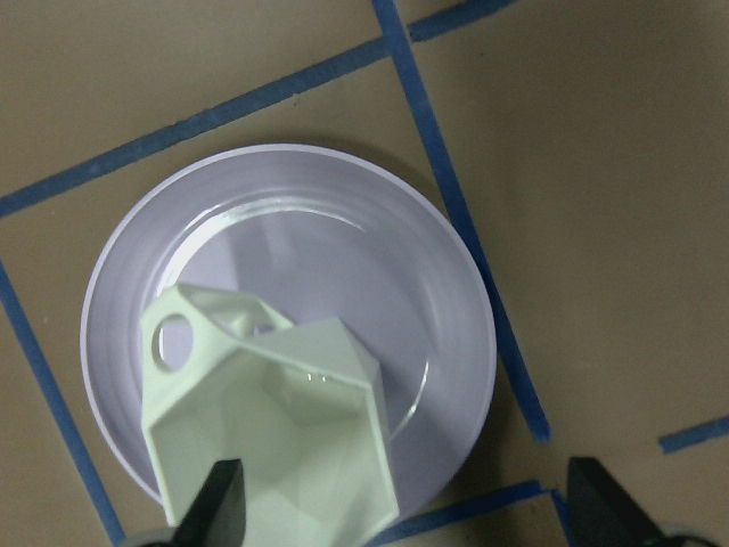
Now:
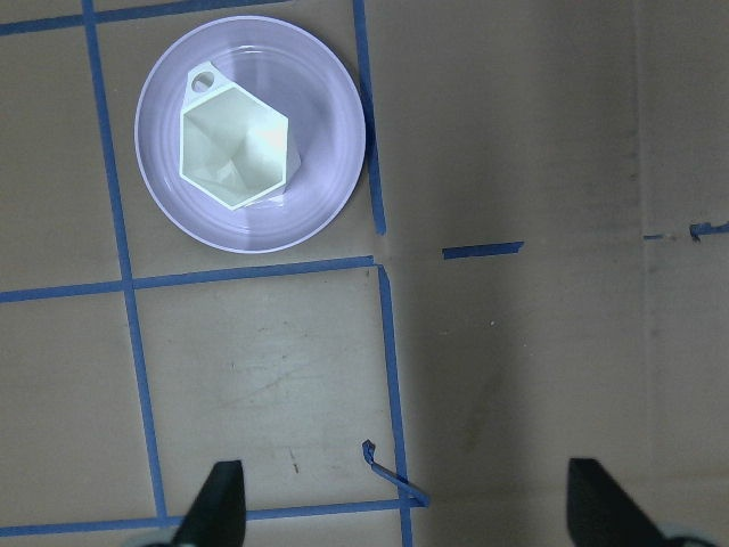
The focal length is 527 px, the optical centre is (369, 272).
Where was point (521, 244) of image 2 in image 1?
out of view
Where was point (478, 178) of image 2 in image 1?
[692, 306]
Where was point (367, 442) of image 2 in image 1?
out of view
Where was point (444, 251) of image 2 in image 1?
[662, 441]
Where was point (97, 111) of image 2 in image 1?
[27, 359]
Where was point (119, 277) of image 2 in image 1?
out of view
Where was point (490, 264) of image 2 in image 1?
out of view
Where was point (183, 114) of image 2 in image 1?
[150, 429]
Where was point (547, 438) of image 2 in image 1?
out of view
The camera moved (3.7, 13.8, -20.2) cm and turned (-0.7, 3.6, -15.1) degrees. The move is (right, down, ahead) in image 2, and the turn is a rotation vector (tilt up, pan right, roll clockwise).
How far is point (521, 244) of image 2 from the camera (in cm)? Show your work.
Match in image 1: out of view, so can't triangulate
Estimated depth: about 48.3 cm
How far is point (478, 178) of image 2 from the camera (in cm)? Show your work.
Match in image 1: (692, 306)
Lens distortion: small
Without the rotation = (692, 306) rotated by (0.7, -3.6, 15.1) degrees = (630, 374)
Disparity in y = 374 - 178 = 196 px
Pixels from centre = 374 - 272 = 102 px
Depth = (focal length * move down - pixels from centre * move ahead) / disparity = (527 * 13.8 - 102 * (-20.2)) / 196 = (7272.6 - (-2060.4)) / 196 = 9333 / 196 = 47.6 cm
